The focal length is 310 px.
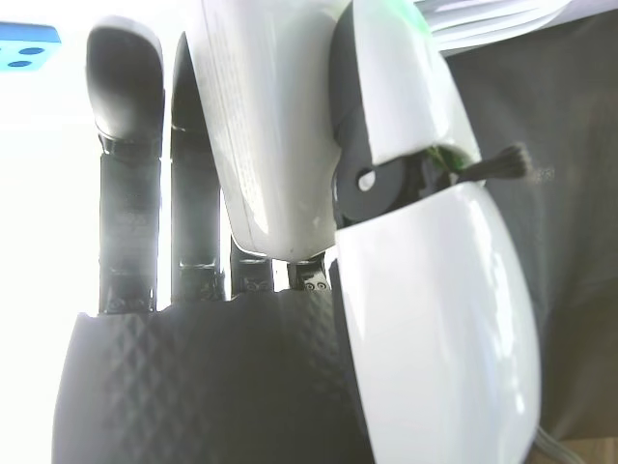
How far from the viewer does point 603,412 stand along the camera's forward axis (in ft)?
2.410

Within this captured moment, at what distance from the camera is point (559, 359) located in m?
0.742

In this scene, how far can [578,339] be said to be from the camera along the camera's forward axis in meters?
0.693

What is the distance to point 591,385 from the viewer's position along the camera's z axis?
721 mm

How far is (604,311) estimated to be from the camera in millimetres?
632

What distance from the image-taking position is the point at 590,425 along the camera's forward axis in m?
0.770

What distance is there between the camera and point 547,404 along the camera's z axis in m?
0.823

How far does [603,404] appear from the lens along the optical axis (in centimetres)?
72.6
